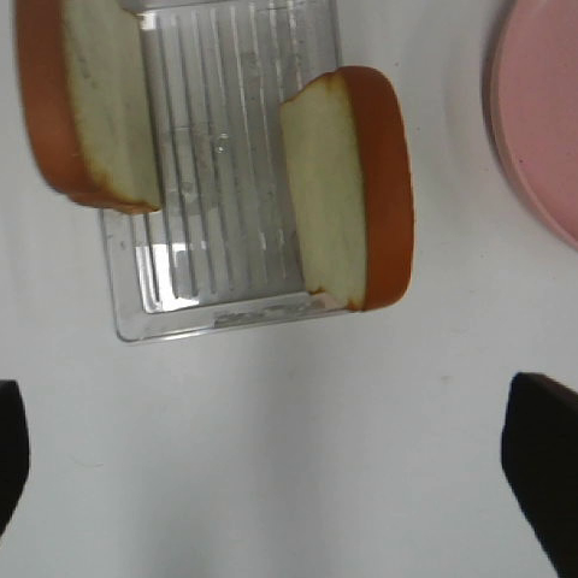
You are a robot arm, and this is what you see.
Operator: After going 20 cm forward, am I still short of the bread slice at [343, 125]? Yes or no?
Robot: no
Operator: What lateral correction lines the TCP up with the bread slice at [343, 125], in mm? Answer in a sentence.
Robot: The TCP must translate sideways to align with the bread slice at [343, 125], by 31 mm to the right.
